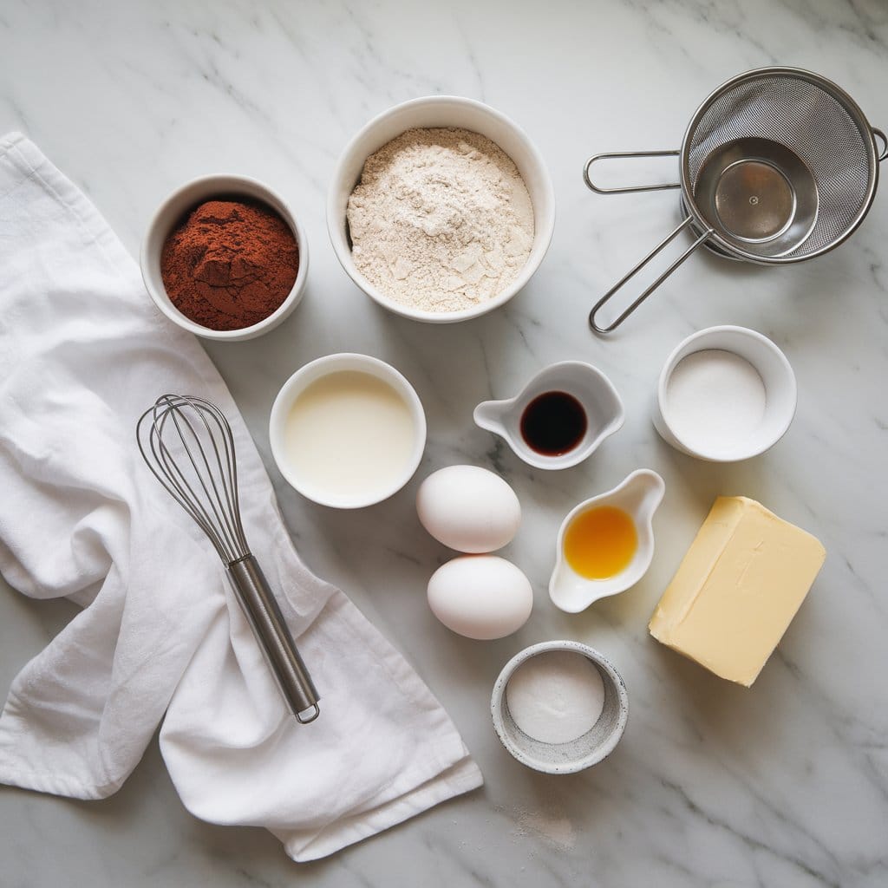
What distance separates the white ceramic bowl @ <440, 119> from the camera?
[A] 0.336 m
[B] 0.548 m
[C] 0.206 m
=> [B]
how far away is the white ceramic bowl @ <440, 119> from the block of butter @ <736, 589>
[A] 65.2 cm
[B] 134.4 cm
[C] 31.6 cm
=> [C]
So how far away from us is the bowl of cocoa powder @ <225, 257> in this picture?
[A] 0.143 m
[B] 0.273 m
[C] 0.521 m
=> [C]
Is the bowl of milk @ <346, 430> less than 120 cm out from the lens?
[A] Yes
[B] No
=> [A]
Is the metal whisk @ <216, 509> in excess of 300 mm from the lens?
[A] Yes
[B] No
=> [A]
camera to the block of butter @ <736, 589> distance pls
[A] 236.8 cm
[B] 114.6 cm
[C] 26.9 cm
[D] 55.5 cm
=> [D]
